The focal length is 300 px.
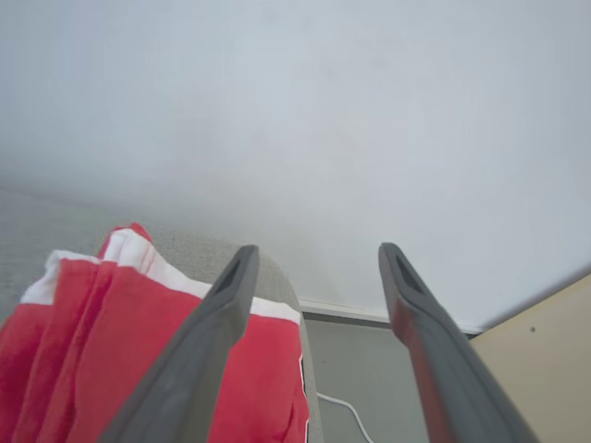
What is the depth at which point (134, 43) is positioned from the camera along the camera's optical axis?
1.001 feet

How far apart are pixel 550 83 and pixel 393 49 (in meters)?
0.206

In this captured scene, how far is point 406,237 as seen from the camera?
48.7cm

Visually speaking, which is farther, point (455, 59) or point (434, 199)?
point (434, 199)

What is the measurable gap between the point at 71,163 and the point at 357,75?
34.0 centimetres

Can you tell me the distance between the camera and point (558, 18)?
0.295 meters

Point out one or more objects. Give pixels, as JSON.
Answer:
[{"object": "white cable", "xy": [332, 400]}, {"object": "garment", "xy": [88, 344]}, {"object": "grey floor", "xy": [353, 363]}]

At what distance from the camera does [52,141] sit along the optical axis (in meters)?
0.360

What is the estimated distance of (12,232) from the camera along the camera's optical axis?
25.6 centimetres

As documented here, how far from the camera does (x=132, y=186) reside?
400mm

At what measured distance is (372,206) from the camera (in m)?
0.440

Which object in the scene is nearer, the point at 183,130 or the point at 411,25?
the point at 411,25

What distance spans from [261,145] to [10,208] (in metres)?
0.237

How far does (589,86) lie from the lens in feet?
1.120

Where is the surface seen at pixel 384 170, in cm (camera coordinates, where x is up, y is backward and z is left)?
(6.9, -40.4, -12.0)

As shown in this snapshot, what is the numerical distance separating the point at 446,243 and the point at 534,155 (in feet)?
0.605

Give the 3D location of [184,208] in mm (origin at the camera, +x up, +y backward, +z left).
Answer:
(17, -424, 146)
